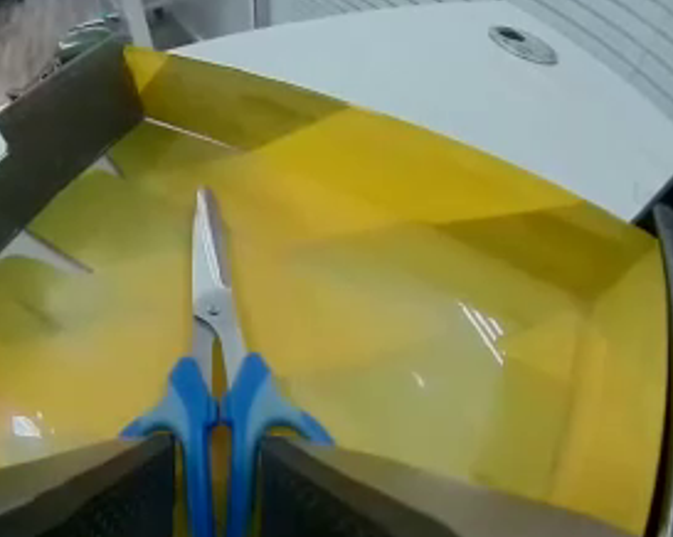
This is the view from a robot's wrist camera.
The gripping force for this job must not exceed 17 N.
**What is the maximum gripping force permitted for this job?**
The maximum permitted gripping force is 17 N.

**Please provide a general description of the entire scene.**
A pair of scissors with blue handles is positioned over a yellow container with a glossy interior, and its blades point toward the far side. Dark gripper fingers are visible at the bottom edge of the view. Beyond the container is a white surface bearing a small, round metallic fitting.

**Give me the range from the camera to the box located at <509, 269>. A rough figure will do.**
The box located at <509, 269> sits 6 inches from the camera.

**Give me the direct distance from the point at <368, 1> to the point at <486, 326>. A rough figure will do.**
The estimated distance from the point at <486, 326> to the point at <368, 1> is 26 inches.

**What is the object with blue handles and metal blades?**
A pair of scissors

**what is distance between the box located at <509, 269> and the point at <80, 383>
A rough figure will do.**
The segment joining the box located at <509, 269> and the point at <80, 383> has a length of 7 inches.

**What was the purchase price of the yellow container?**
The photo cannot show its price.

**Estimate how far the point at <265, 397> lies from the point at <67, 336> in the physical scene. A rough figure will do.**
The Euclidean distance from the point at <67, 336> to the point at <265, 397> measures 3 inches.

